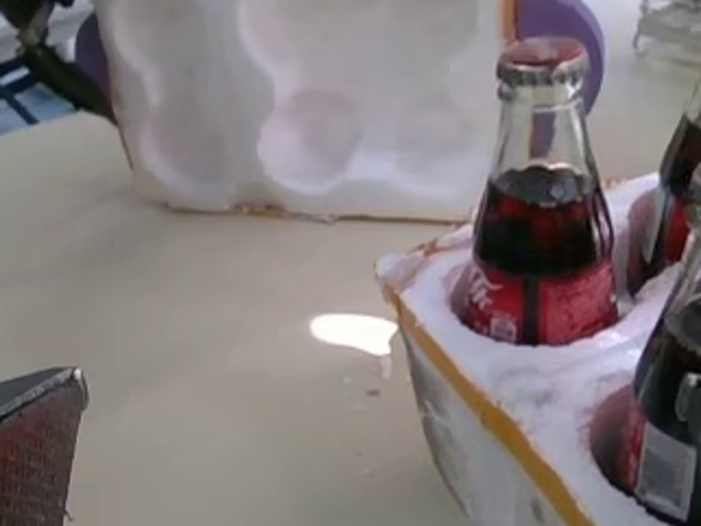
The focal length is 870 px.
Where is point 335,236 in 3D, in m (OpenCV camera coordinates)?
(-0.011, -0.017, 0.571)

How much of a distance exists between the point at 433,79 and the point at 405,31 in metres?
0.031

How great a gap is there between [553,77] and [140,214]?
0.412 meters

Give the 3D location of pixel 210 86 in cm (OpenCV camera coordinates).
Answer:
(-8.7, -10.9, 54.0)

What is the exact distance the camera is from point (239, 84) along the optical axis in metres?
0.536

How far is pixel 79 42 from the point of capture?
0.552 m

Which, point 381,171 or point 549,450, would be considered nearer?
point 549,450

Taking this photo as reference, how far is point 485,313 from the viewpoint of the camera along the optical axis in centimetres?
30.6

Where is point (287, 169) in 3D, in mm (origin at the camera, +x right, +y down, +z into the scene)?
(-42, -60, 566)

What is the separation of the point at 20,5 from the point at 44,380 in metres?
0.480

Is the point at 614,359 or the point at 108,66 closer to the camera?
the point at 614,359

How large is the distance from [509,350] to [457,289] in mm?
41

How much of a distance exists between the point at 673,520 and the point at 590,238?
94 millimetres

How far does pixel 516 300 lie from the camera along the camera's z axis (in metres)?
0.297

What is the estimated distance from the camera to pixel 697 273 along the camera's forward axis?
220 millimetres

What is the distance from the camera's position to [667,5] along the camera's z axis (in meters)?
0.761

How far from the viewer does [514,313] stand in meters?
0.299

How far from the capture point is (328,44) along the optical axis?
51.2cm

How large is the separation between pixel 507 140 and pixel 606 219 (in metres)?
0.043

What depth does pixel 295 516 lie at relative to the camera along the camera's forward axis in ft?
1.209

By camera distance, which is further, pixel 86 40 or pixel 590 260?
pixel 86 40
